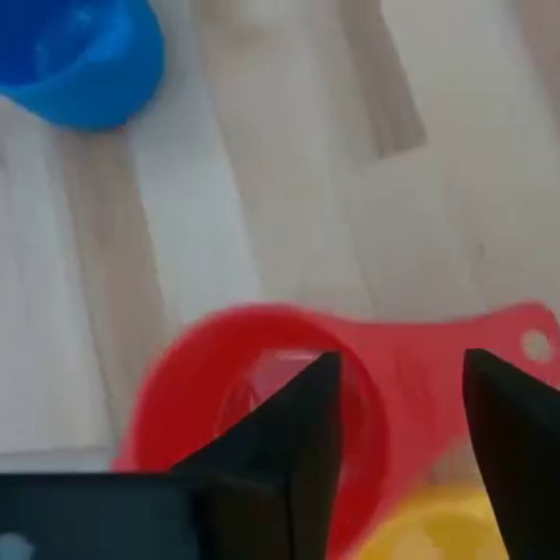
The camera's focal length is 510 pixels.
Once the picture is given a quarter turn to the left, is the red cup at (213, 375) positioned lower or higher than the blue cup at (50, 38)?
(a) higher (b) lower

(a)

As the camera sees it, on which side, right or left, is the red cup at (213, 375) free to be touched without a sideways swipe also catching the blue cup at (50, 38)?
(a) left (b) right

(b)

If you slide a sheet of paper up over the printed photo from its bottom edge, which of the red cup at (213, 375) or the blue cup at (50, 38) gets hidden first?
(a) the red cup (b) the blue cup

(a)

